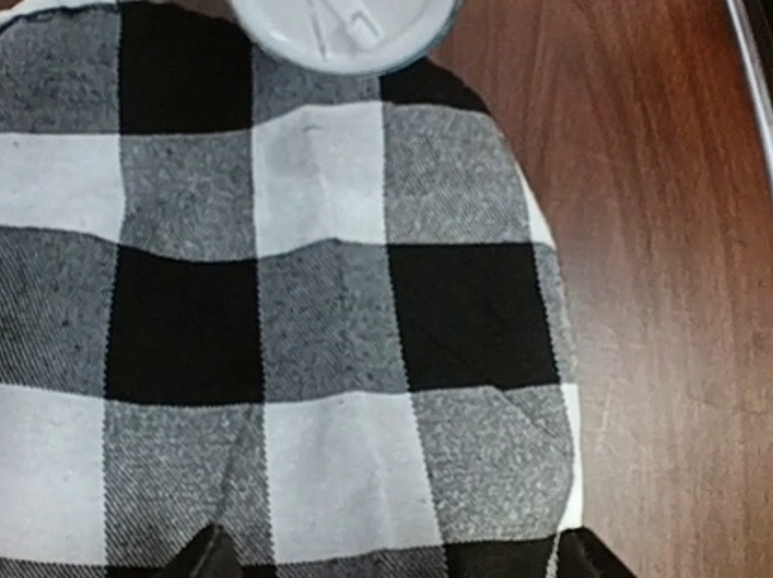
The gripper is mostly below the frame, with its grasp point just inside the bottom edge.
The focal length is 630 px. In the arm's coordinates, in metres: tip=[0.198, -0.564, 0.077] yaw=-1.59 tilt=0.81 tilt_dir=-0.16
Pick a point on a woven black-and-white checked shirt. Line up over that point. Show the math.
Woven black-and-white checked shirt: at (245, 330)
Spot straight below the gripper: (378, 544)
Offset right in the picture ≈ -0.032 m
Offset up in the picture ≈ 0.050 m
Picture right, in the arm's axes = (cos(yaw), sin(yaw)) = (cos(-1.59), sin(-1.59)) = (-0.019, -1.000)
Picture up, in the arm's axes = (-sin(yaw), cos(yaw)) = (1.000, -0.019)
Move = offset right * picture right + offset up * picture up = -0.032 * (-0.019, -1.000) + 0.050 * (1.000, -0.019) = (0.051, 0.031) m
Target = tip + move = (0.198, -0.564) + (0.051, 0.031) = (0.249, -0.533) m
Distance to move = sqrt(0.051^2 + 0.031^2) = 0.060 m
Lined up already (within 0.02 m)? 0.060 >= 0.02, so no
